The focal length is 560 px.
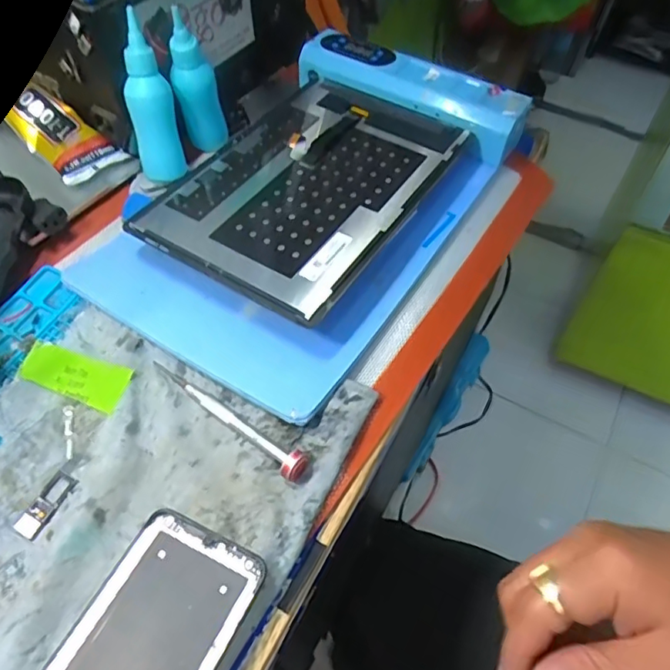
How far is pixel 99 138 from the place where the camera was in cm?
46.3

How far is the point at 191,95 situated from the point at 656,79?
261.6 centimetres

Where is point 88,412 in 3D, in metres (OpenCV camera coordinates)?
(-0.152, 0.048, 0.344)

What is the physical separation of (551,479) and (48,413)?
1177 millimetres

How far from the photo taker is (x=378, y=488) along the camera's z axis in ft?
2.154

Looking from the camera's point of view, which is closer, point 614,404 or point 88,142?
point 88,142

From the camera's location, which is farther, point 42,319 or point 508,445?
point 508,445

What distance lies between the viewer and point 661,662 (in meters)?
0.240

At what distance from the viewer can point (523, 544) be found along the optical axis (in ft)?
4.216

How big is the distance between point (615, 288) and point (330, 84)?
78.8 centimetres

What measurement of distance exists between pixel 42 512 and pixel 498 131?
0.433m

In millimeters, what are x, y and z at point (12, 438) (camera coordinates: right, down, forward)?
(-195, 63, 337)

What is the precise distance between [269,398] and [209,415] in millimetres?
39

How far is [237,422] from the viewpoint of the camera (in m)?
0.336

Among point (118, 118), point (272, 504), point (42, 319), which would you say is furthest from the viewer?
point (118, 118)

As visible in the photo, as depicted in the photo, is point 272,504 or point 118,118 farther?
point 118,118

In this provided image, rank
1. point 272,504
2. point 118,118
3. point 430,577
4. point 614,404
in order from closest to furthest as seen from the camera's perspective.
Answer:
point 272,504, point 118,118, point 430,577, point 614,404

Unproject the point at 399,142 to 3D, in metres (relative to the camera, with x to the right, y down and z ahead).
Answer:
(0.053, -0.157, 0.455)

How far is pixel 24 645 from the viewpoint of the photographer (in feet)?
0.888

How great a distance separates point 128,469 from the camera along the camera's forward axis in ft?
1.061

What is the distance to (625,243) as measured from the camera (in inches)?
38.54

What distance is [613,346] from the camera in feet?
3.834

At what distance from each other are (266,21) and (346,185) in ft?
0.725
